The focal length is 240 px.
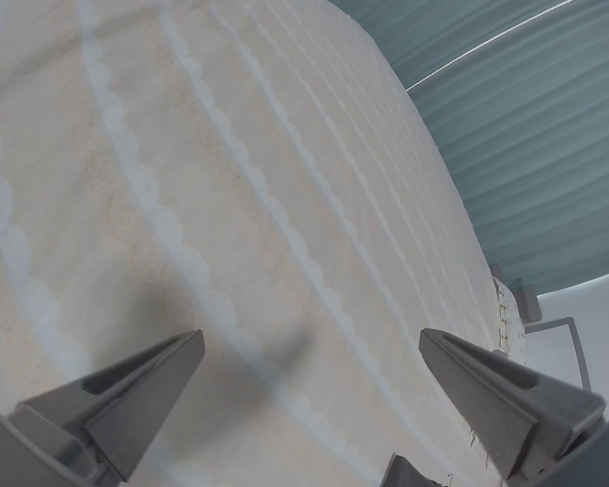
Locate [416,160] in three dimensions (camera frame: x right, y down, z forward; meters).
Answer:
(0.287, -0.209, 0.543)

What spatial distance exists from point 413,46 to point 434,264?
136.5cm

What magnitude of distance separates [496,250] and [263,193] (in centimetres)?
176.8

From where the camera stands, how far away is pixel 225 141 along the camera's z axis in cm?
16.2

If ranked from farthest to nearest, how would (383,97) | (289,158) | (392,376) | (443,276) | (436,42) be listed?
1. (436,42)
2. (383,97)
3. (443,276)
4. (392,376)
5. (289,158)

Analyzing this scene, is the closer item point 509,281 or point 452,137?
point 452,137

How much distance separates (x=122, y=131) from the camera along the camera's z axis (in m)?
0.110

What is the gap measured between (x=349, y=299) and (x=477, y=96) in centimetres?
146.4

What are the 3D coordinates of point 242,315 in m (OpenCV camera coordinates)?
(-0.038, 0.044, 0.140)

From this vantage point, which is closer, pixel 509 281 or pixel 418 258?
pixel 418 258

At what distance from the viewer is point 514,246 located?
1246 millimetres

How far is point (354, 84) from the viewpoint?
1.310 ft

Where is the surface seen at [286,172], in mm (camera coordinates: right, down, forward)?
(-16, -62, 198)

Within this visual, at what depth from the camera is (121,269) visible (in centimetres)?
10.1

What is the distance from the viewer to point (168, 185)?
12.7 cm

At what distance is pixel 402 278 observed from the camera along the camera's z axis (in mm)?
294

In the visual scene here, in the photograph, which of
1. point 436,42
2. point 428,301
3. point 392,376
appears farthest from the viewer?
point 436,42

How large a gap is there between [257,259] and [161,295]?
2.55 inches

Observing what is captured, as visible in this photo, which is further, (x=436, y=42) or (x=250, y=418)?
(x=436, y=42)

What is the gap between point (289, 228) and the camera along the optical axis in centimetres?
18.4

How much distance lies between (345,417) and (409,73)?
1.575m

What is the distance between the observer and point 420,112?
118.8 cm

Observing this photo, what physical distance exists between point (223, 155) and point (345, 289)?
0.151 meters
